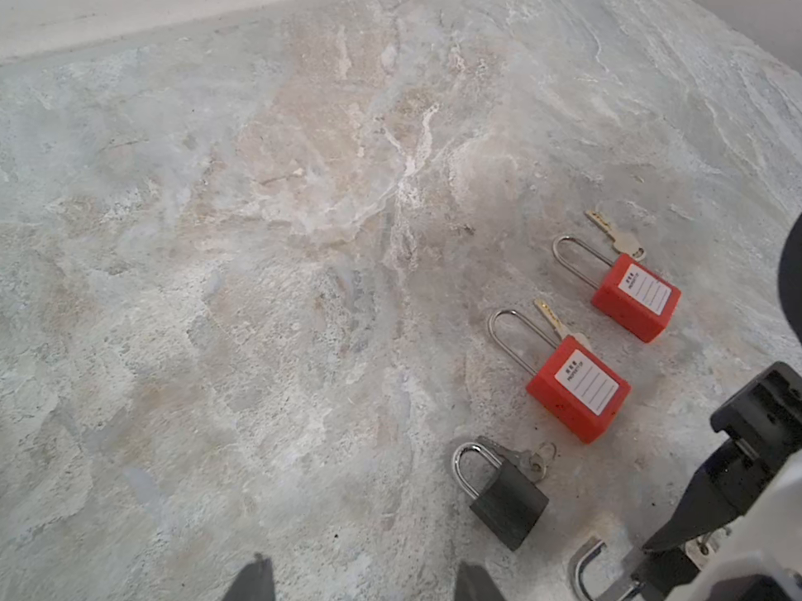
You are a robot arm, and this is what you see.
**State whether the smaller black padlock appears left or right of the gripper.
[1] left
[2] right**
[2]

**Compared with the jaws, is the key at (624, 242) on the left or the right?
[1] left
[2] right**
[2]

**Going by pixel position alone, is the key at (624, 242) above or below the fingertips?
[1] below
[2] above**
[2]

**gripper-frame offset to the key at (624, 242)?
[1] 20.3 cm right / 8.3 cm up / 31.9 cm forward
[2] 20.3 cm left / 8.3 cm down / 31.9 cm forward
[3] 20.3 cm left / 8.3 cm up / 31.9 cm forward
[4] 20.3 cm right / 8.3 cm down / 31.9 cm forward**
[4]

